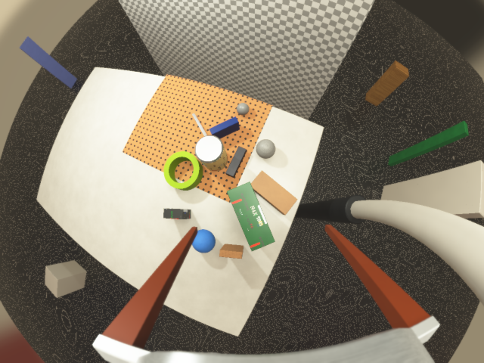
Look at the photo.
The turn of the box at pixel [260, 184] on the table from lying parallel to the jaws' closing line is 40°.
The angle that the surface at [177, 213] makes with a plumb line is 90°.
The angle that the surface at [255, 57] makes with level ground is 90°.
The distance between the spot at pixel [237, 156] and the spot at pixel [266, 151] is 85mm.
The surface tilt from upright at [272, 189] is 90°.
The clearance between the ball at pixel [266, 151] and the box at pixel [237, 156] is 27mm.
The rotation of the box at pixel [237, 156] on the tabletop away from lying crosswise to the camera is 65°.
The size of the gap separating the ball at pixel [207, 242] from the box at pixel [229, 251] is 23mm.
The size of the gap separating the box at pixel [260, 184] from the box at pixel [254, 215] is 9mm.
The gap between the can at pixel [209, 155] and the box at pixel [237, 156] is 12mm.
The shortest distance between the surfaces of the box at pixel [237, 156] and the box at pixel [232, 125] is 55mm.
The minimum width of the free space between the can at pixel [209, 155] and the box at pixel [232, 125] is 21mm.
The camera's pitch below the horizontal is 81°.
